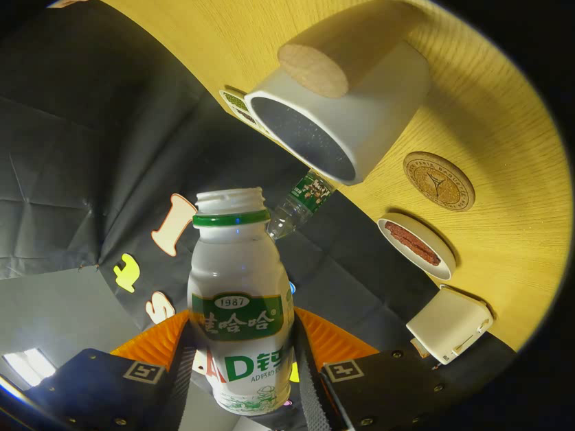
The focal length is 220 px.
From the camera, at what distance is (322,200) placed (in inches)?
14.29

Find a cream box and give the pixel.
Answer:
(447, 325)

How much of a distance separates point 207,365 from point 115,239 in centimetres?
118.7

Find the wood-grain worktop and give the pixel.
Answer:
(503, 102)

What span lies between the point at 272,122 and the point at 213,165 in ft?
2.56

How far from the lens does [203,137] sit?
0.84 m

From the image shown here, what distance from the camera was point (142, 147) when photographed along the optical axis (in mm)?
745

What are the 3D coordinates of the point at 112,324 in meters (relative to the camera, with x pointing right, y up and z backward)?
(-1.066, -0.802, -0.934)

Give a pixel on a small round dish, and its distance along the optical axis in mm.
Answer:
(415, 244), 338 mm

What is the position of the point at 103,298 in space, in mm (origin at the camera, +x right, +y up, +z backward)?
(-1126, -610, -966)

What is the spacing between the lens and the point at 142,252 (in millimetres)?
913

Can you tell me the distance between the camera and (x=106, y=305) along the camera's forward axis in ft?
3.16

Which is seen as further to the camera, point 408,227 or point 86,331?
point 86,331

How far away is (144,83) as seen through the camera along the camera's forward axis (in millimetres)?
536

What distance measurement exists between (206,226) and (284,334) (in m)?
0.07

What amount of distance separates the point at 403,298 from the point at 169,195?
3.311 feet

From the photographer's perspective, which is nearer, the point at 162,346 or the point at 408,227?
the point at 162,346

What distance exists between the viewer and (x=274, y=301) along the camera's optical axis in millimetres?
99

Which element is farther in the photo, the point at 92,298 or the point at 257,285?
the point at 92,298

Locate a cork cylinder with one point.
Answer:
[331,51]

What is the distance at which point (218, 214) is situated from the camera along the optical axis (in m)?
0.10

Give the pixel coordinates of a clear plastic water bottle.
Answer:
(300, 203)
